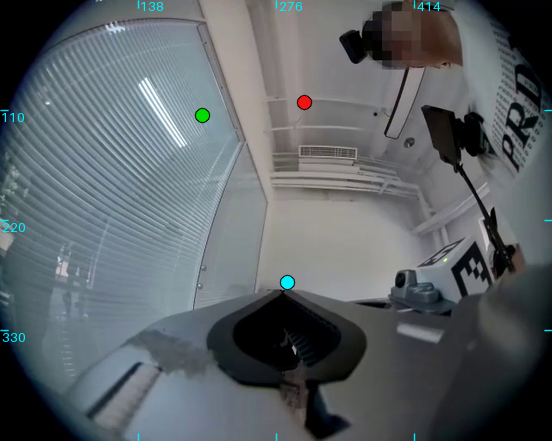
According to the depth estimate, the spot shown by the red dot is 1.53 metres from the camera.
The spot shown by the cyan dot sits 1.80 metres from the camera.
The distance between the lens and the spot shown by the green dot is 0.57 metres.
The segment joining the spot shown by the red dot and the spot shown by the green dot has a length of 1.72 metres.
